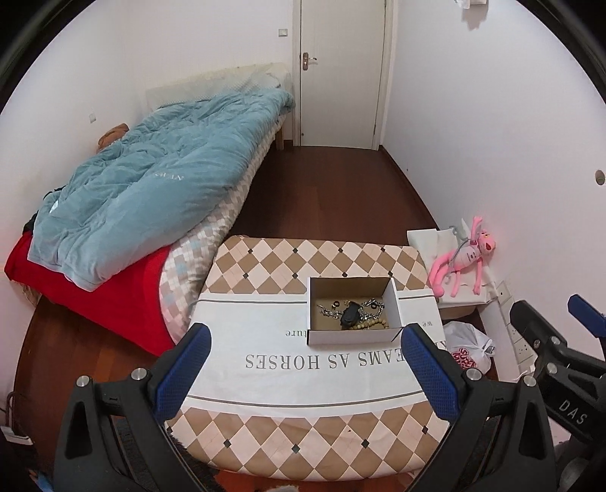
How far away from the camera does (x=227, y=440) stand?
30.0 centimetres

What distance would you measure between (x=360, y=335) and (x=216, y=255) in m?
0.477

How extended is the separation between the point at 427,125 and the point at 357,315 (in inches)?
58.54

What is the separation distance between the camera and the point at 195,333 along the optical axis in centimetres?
9.6

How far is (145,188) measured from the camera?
0.520 metres

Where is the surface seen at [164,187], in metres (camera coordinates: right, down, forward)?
(-0.391, -0.195, 0.542)

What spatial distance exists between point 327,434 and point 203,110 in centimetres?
210.9

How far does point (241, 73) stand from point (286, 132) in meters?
0.821

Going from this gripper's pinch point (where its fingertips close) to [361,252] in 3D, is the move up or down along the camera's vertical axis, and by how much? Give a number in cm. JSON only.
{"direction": "up", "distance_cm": 4.8}

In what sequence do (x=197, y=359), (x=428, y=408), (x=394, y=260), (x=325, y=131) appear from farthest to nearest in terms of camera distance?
(x=325, y=131)
(x=394, y=260)
(x=428, y=408)
(x=197, y=359)

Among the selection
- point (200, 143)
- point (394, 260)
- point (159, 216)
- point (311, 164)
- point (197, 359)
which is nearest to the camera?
point (197, 359)

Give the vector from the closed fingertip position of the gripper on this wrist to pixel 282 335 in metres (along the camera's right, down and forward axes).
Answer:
(-0.045, 0.126, 0.325)

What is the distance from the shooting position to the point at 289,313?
49.3cm

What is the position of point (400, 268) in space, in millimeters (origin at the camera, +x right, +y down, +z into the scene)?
(256, 30, 580)

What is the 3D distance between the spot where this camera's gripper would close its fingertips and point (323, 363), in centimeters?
33.4

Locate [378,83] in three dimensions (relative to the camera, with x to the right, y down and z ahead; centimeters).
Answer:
(73.2, -172.6, 174.7)

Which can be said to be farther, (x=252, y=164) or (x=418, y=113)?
(x=418, y=113)

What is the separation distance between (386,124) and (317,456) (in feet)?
8.464

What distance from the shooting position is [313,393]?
0.373m

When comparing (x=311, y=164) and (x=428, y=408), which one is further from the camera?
(x=311, y=164)

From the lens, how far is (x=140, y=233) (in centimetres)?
46.7

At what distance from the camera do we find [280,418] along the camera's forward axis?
338 mm

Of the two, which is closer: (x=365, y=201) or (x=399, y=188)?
(x=365, y=201)

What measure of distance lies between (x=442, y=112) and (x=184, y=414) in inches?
68.71

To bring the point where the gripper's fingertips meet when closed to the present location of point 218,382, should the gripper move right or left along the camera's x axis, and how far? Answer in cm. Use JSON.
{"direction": "left", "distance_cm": 16.5}

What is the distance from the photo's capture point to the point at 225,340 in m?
0.443

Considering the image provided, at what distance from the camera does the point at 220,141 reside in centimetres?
78.3
